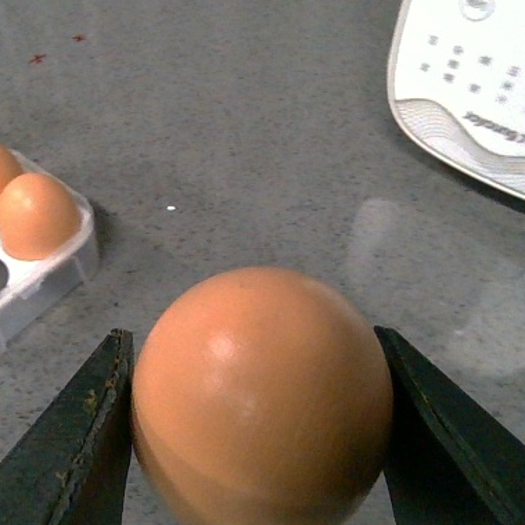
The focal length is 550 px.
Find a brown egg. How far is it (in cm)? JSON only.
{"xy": [263, 398], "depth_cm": 7.7}
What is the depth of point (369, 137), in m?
0.379
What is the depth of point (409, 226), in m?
0.320
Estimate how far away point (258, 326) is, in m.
0.082
